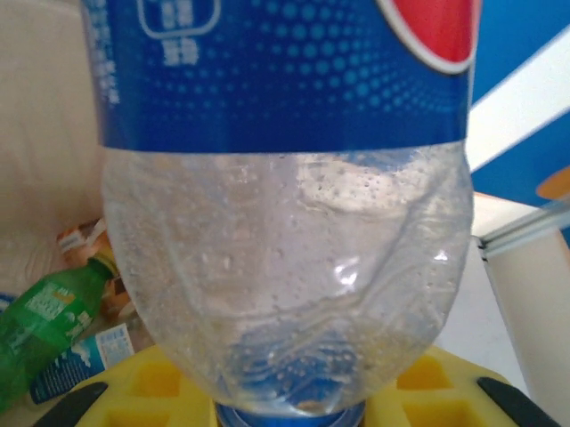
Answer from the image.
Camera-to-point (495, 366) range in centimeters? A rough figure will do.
63
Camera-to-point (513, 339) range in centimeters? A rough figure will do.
71
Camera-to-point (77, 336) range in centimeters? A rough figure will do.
32
